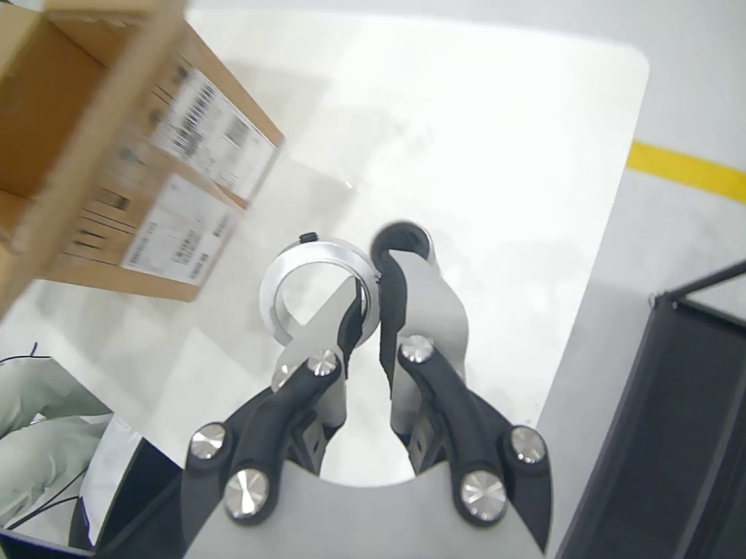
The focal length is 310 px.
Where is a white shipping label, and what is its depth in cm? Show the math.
Position in the image: (202, 131)
Endpoints: (197, 170), (235, 107)
Apparent span = sqrt((235 - 197)^2 + (170 - 107)^2) = 74 px
Real span ≈ 7.3 cm
Depth = focal length * real span / apparent span = 310 * 7.3 / 74 = 30.6 cm
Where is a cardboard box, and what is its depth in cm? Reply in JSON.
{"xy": [120, 154], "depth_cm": 23.6}
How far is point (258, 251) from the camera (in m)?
0.363
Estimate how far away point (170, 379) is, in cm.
36.5
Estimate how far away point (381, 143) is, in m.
0.343
